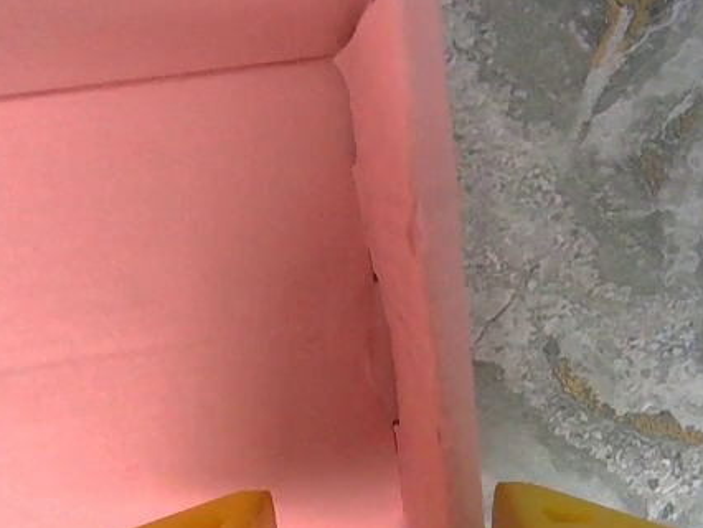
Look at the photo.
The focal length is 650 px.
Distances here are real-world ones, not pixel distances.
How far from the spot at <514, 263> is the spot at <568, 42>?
0.037m
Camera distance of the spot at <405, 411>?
0.100m
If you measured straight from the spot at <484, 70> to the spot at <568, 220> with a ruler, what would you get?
0.029m
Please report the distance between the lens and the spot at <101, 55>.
0.094m
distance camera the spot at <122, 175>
0.104m
